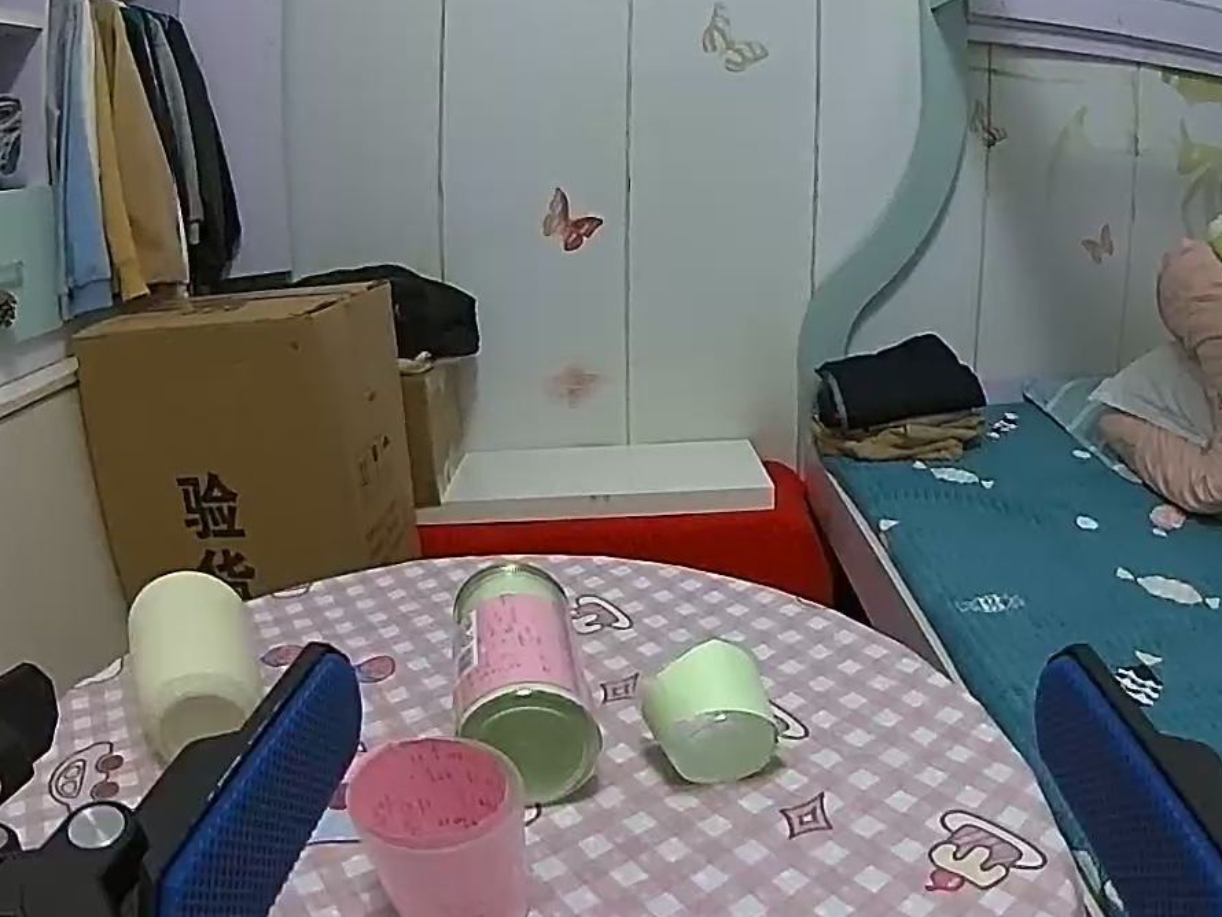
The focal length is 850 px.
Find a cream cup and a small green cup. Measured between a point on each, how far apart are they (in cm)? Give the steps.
Cream cup: at (188, 663), depth ≈ 35.7 cm
Small green cup: at (710, 711), depth ≈ 36.9 cm
Offset across the image ≈ 25.9 cm
Depth offset = 36.9 - 35.7 = 1.2 cm
Total distance = sqrt(offset across the image^2 + depth offset^2) = sqrt(25.9^2 + 1.2^2) = 25.9 cm
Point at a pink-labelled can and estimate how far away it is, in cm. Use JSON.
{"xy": [522, 684], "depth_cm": 35.8}
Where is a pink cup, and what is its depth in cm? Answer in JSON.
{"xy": [442, 842], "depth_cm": 26.1}
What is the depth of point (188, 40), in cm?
145.2
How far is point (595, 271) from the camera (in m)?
1.783
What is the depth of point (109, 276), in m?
1.135
